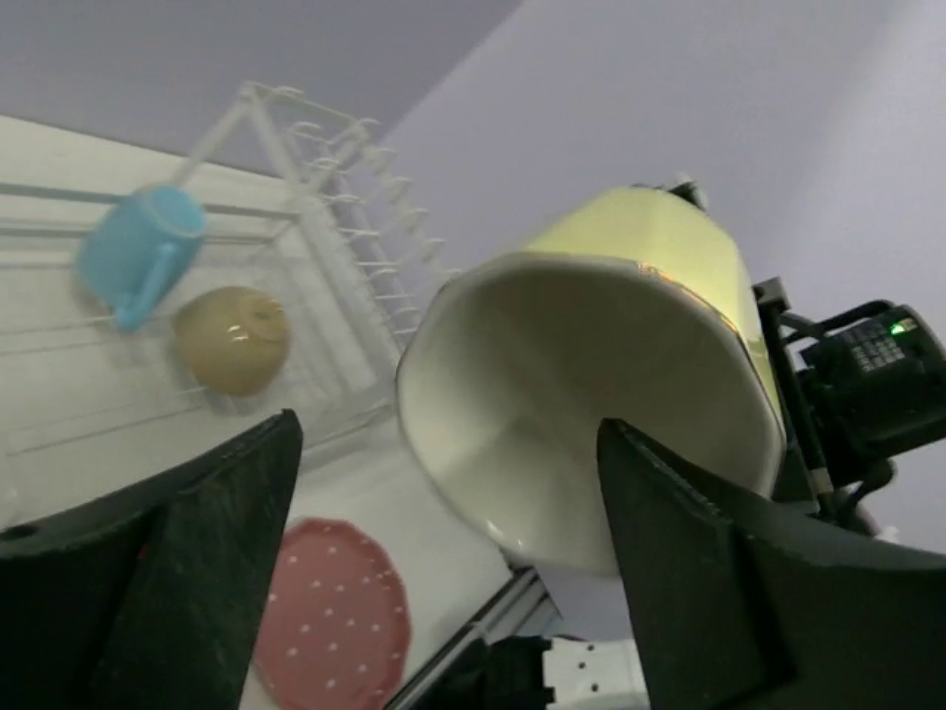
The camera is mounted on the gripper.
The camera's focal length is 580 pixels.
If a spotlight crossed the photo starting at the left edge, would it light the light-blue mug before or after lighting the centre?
before
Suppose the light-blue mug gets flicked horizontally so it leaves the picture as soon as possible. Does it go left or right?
left
